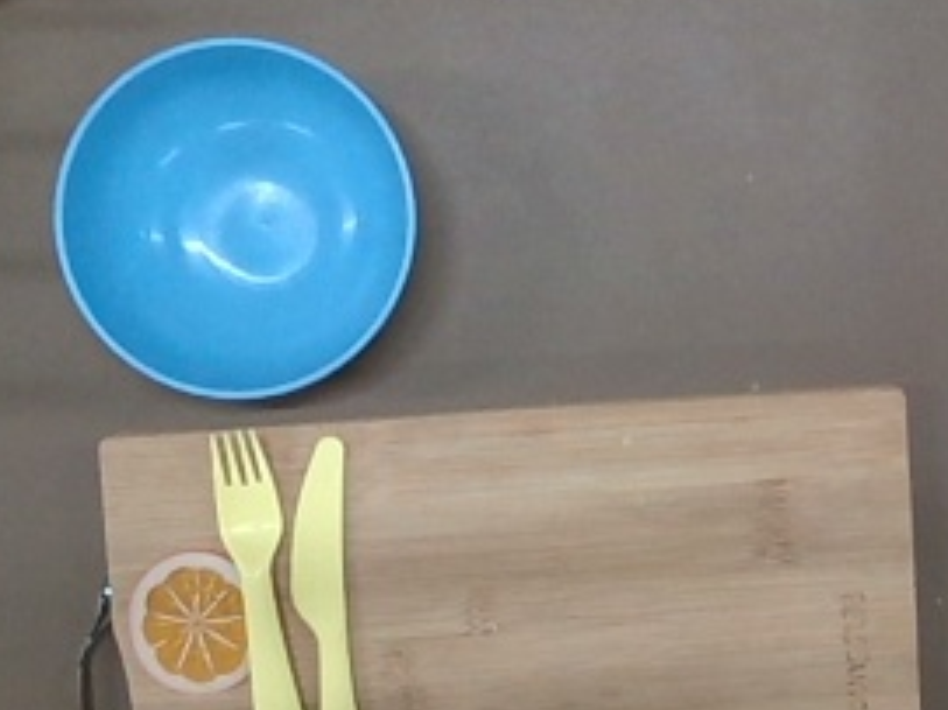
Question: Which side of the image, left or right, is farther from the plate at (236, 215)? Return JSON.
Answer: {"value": "right"}

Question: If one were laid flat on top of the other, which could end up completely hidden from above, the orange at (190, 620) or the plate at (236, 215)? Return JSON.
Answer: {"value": "the orange"}

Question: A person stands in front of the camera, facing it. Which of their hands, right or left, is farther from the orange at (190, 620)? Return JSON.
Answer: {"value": "left"}

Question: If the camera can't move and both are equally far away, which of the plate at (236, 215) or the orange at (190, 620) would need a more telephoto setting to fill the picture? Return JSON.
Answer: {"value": "the orange"}

